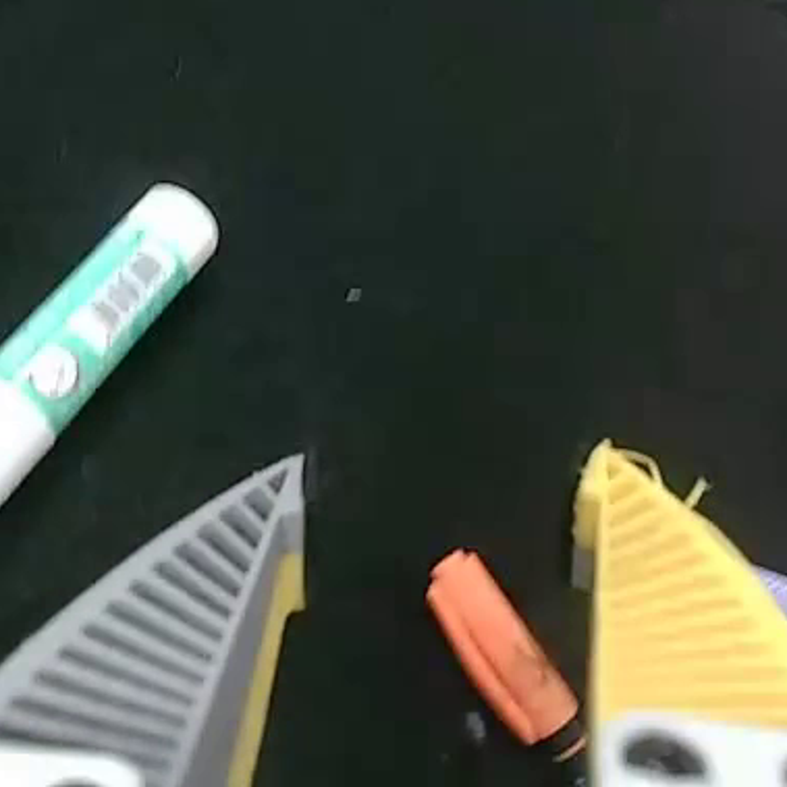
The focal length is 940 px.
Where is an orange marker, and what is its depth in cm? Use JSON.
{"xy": [503, 657], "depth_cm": 20.9}
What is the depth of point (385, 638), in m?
0.212
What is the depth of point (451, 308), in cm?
26.1
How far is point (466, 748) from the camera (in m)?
0.207
